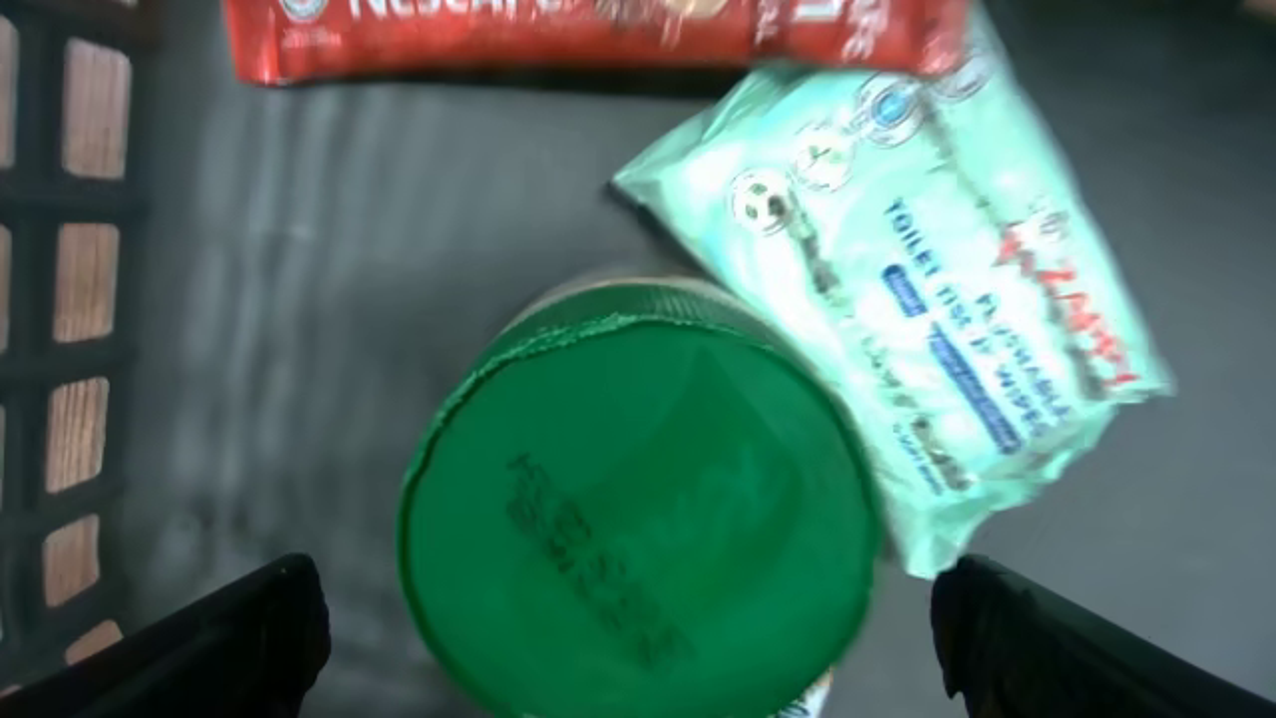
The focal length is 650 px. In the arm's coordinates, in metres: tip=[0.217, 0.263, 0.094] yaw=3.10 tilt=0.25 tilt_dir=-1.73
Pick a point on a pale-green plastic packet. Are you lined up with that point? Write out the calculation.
Pale-green plastic packet: pixel (938, 282)
Going straight down, the gripper lands at: (633, 589)
Offset right in the image ≈ 0.064 m
Offset up in the image ≈ 0.042 m
Image right, in the arm's axes = (cos(yaw), sin(yaw)) = (cos(3.10), sin(3.10)) = (-0.999, 0.042)
Image up, in the arm's axes = (-sin(yaw), cos(yaw)) = (-0.042, -0.999)
Move = offset right · image right + offset up · image up = 0.064 · (-0.999, 0.042) + 0.042 · (-0.042, -0.999) = (-0.066, -0.039) m
Goal = tip + move = (0.217, 0.263) + (-0.066, -0.039) = (0.151, 0.224) m
Distance to move = √((-0.066)² + (-0.039)²) = 0.077 m
Lined up (within 0.02 m)? 0.077 ≥ 0.02, so no
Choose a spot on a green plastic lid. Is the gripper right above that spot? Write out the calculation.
Green plastic lid: pixel (638, 521)
Going straight down, the gripper lands at: (633, 589)
Offset right in the image ≈ 0.000 m
Offset up in the image ≈ 0.014 m
Image right, in the arm's axes = (cos(yaw), sin(yaw)) = (cos(3.10), sin(3.10)) = (-0.999, 0.042)
Image up, in the arm's axes = (-sin(yaw), cos(yaw)) = (-0.042, -0.999)
Move = offset right · image right + offset up · image up = 0.000 · (-0.999, 0.042) + 0.014 · (-0.042, -0.999) = (-0.001, -0.014) m
Goal = tip + move = (0.217, 0.263) + (-0.001, -0.014) = (0.216, 0.249) m
Distance to move = √((-0.001)² + (-0.014)²) = 0.014 m
Lined up (within 0.02 m)? 0.014 < 0.02, so yes
